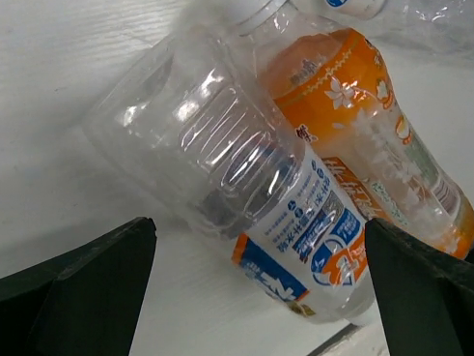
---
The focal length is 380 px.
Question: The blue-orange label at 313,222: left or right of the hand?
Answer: Right

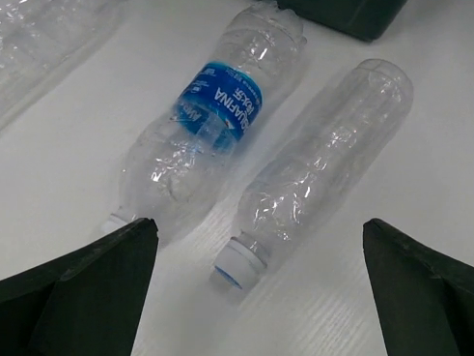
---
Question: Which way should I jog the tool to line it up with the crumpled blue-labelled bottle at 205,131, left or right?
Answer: Left

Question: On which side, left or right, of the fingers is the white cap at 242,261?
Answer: Left

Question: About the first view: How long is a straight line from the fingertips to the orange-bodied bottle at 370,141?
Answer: 7.7 centimetres

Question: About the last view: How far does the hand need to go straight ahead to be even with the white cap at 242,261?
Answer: 4.0 centimetres

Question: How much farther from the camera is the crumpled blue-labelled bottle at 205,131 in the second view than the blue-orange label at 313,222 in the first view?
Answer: 9.5 centimetres

